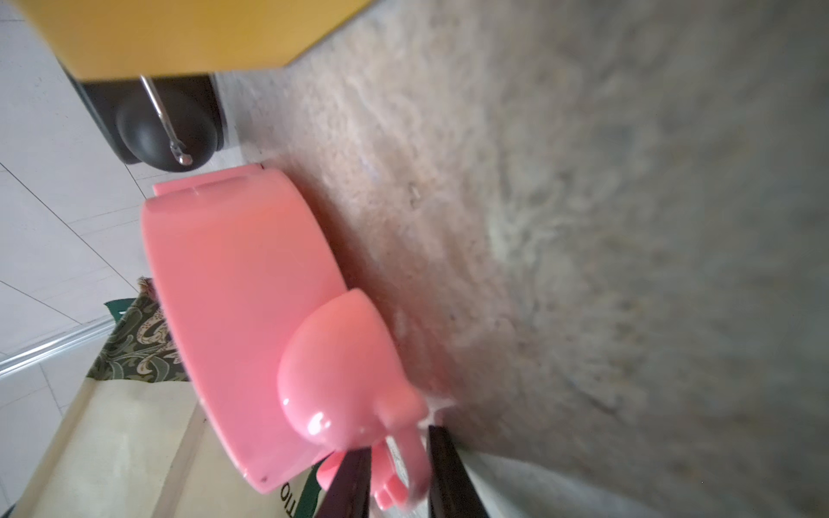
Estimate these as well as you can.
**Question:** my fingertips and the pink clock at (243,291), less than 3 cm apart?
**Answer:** no

